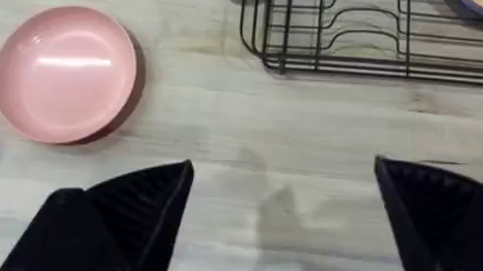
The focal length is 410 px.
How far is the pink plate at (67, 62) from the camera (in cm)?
49.4
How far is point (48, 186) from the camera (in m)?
0.487
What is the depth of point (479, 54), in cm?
50.5
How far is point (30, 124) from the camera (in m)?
0.502
